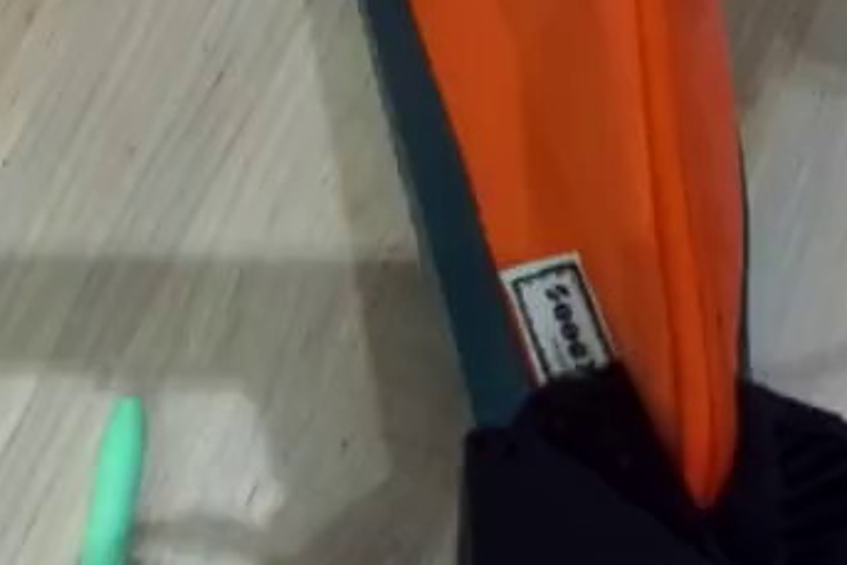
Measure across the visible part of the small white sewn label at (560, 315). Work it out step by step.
True span ~ 1.6 cm
Opposite edges: (523, 329), (597, 303)
Span in pixels = sqrt((597 - 523)**2 + (329 - 303)**2) = 78 px
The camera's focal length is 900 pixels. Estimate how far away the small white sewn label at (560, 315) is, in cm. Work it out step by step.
Distance from the camera = focal length * true span / span in pixels = 900 * 1.6 / 78 = 18.5 cm
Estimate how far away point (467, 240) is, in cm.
20.7
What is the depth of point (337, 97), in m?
0.242
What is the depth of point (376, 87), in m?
0.244
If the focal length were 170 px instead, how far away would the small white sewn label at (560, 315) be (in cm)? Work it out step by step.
Distance from the camera = focal length * true span / span in pixels = 170 * 1.6 / 78 = 3.5 cm
